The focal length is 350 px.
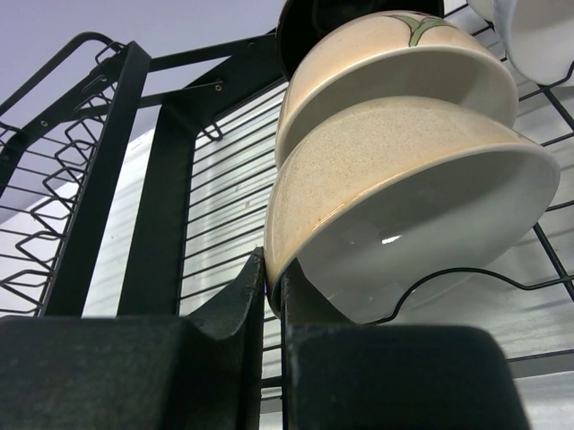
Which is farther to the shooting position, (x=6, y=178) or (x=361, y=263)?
(x=6, y=178)

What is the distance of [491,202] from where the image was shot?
149 mm

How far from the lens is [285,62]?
0.25 metres

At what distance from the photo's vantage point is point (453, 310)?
185 millimetres

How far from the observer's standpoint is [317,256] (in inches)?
6.78

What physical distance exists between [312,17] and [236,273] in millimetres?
200

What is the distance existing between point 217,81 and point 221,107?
3.2 cm

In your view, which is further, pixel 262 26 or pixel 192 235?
pixel 262 26

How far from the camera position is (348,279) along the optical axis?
0.18 m

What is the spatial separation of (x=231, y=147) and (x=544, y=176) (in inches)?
11.23

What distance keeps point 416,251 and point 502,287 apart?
0.166 ft

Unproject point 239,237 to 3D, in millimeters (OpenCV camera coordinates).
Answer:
(-45, 17, 296)

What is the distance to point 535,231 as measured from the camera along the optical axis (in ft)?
0.59

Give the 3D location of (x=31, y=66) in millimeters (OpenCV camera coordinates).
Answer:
(-307, -178, 407)

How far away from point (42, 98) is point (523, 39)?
1.684 feet

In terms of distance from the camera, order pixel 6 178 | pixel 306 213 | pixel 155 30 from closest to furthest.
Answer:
1. pixel 306 213
2. pixel 6 178
3. pixel 155 30

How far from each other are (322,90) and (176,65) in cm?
21.6

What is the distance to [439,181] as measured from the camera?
0.508 feet

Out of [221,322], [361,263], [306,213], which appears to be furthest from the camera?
[361,263]

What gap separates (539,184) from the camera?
0.13 metres

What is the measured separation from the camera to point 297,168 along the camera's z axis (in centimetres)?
12.2

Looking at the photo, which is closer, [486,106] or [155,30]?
[486,106]

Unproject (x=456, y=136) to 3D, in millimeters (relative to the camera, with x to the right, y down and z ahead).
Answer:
(45, -23, 96)
